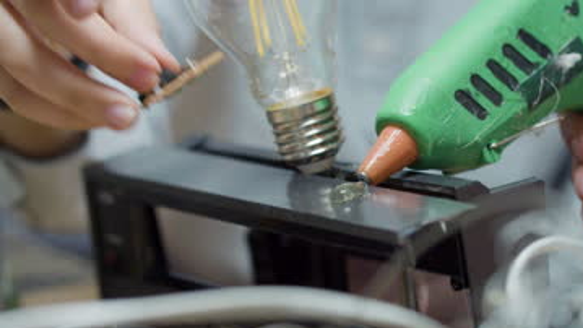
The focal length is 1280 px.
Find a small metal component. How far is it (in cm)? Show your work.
Pixel: (181, 78)
Edge pixels: (143, 103), (223, 54)
Apparent size = √((223 - 143)² + (103 - 54)²) = 94 px
Actual size ≈ 3.6 cm
Distance from the camera = focal length × actual size / apparent size = 1280 × 3.6 / 94 = 49.0 cm
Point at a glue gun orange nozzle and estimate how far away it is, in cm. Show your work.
Pixel: (388, 155)
Edge pixels: (366, 179), (410, 135)
Apparent size = √((410 - 366)² + (179 - 135)²) = 62 px
Actual size ≈ 2.1 cm
Distance from the camera = focal length × actual size / apparent size = 1280 × 2.1 / 62 = 43.4 cm
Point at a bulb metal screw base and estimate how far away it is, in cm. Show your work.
Pixel: (307, 133)
Edge pixels: (302, 103), (317, 172)
Apparent size = √((317 - 302)² + (172 - 103)²) = 71 px
Actual size ≈ 2.6 cm
Distance from the camera = focal length × actual size / apparent size = 1280 × 2.6 / 71 = 46.9 cm
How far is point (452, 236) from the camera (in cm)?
42.7
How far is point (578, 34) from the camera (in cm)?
45.2
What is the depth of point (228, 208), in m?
0.47
